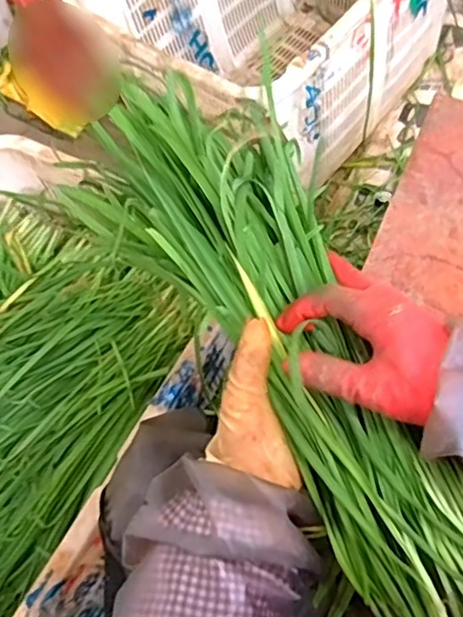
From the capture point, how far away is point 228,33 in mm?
1404

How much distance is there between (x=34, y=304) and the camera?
0.858 metres

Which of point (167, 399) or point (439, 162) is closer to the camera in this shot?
point (167, 399)

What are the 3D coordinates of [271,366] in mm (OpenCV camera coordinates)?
(29, 41, 397)

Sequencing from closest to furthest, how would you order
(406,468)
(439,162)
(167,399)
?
(406,468), (167,399), (439,162)

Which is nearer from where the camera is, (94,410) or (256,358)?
(256,358)

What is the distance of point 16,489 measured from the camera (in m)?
0.771

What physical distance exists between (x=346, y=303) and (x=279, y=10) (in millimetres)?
1363

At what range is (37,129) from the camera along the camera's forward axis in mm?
1412

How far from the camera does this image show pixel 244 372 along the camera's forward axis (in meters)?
0.386

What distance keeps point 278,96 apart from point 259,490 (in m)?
0.708

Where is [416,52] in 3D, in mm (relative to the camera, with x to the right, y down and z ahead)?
(398, -537, 1252)

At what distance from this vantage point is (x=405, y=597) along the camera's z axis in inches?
14.84

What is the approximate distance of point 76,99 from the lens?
4.871ft

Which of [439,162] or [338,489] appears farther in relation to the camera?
[439,162]

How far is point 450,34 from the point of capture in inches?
52.89

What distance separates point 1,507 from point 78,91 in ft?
3.423

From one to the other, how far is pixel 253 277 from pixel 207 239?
0.046 meters

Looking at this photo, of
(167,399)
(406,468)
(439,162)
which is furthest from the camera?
(439,162)

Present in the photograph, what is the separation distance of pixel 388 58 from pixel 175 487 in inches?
38.86

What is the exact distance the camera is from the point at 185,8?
1.291m

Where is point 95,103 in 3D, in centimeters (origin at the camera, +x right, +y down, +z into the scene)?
(-31.0, -47.6, 148.9)

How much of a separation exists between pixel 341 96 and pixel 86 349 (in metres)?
0.622
